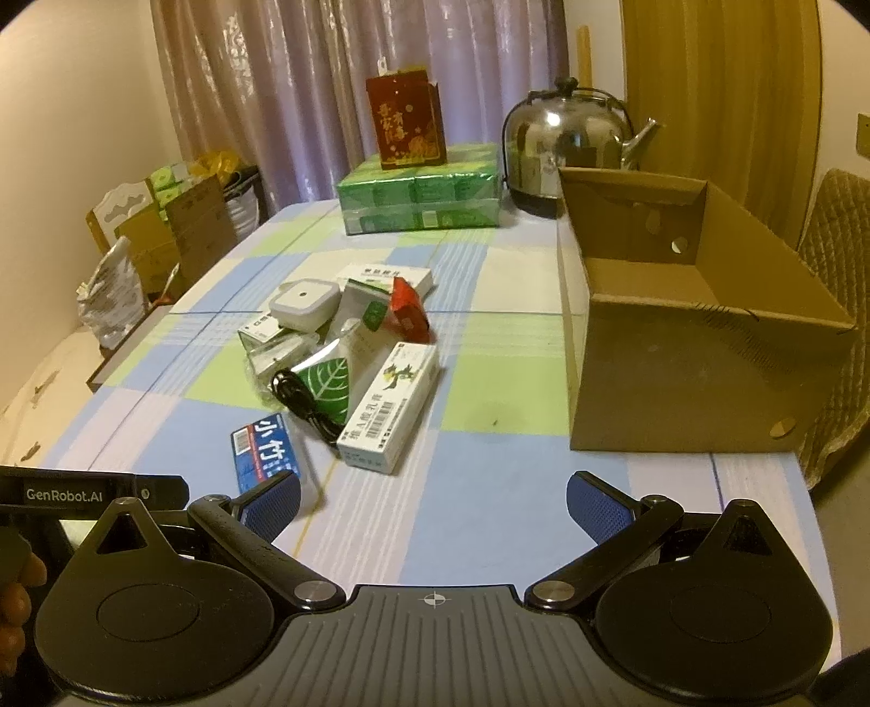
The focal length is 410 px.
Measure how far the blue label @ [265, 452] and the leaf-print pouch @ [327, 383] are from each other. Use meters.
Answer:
About 0.080 meters
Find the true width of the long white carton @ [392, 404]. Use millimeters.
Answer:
About 47 millimeters
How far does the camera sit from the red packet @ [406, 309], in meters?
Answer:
About 0.375 meters
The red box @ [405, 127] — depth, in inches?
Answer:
About 22.3 inches
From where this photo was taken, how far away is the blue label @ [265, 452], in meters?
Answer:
About 0.274 meters
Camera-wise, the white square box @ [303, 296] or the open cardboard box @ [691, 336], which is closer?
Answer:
The open cardboard box
